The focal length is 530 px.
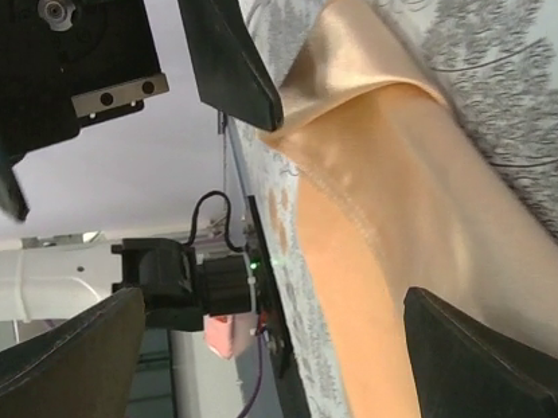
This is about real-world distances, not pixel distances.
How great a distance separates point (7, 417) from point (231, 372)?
2609 millimetres

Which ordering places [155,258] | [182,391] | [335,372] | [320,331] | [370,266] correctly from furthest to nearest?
[182,391] → [155,258] → [320,331] → [335,372] → [370,266]

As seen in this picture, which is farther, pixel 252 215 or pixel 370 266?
pixel 252 215

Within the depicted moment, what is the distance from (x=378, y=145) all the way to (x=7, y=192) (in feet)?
0.44

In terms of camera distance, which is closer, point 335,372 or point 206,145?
point 335,372

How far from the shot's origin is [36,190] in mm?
791

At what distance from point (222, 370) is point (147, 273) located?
86.55 inches

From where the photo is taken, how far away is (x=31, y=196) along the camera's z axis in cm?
79.7

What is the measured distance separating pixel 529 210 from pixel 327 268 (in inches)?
6.29

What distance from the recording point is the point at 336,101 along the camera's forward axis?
20.3 cm

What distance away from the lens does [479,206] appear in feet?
0.47

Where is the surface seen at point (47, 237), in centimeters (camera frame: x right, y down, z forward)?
(-38.2, 4.7, 86.7)

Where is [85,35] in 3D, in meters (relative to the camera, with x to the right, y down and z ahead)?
(-0.085, -0.076, 0.233)

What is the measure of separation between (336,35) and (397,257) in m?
0.09

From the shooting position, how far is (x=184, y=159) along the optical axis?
0.82m

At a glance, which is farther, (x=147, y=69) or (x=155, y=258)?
(x=155, y=258)

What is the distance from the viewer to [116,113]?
0.25 metres

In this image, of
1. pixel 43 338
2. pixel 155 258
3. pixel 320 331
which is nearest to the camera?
pixel 43 338

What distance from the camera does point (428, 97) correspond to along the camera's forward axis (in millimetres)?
174

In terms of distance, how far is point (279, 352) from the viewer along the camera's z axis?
1.622 feet

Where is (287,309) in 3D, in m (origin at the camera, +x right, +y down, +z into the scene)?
(0.007, 0.087, 0.453)

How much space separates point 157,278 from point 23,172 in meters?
0.39

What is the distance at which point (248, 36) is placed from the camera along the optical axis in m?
0.20
